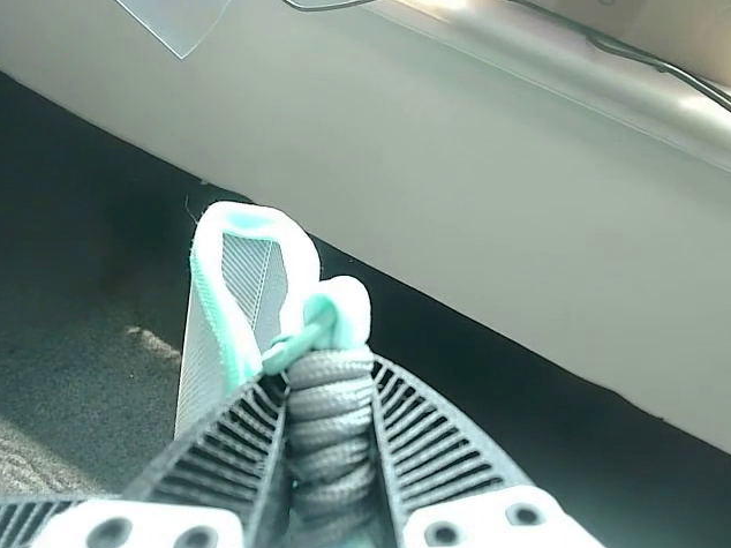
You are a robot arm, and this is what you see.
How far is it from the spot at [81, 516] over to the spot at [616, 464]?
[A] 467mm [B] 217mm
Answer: [A]
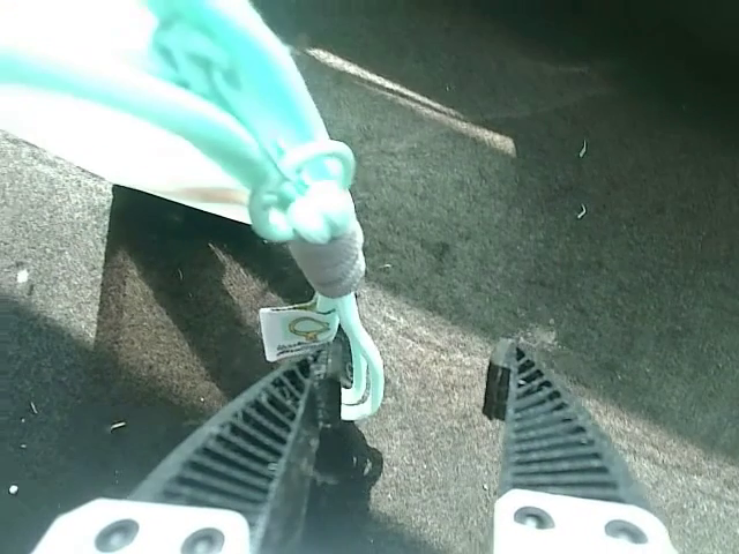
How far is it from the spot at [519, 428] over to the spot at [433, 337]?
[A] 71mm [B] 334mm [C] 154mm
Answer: [C]
